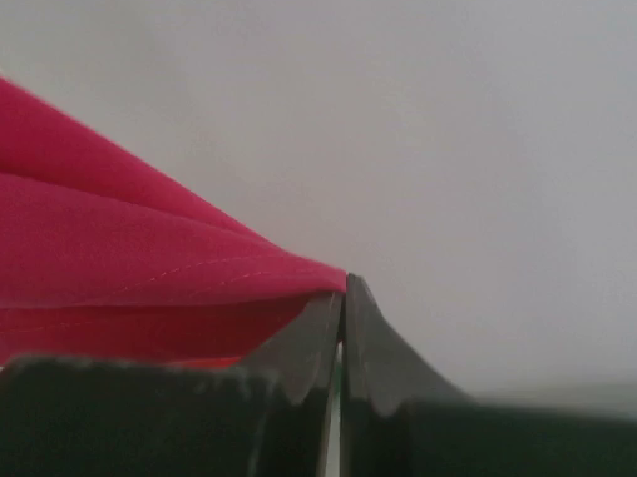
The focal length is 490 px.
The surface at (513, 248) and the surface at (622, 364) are 7.1 inches apart.
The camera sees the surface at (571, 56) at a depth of 12.3 inches.
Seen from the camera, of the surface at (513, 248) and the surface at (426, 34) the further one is the surface at (513, 248).
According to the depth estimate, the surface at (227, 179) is 17.8 inches from the camera.
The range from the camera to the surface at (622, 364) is 19.2 inches.
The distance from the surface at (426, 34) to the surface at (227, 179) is 8.6 inches.
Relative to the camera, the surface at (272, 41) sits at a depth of 13.7 inches.
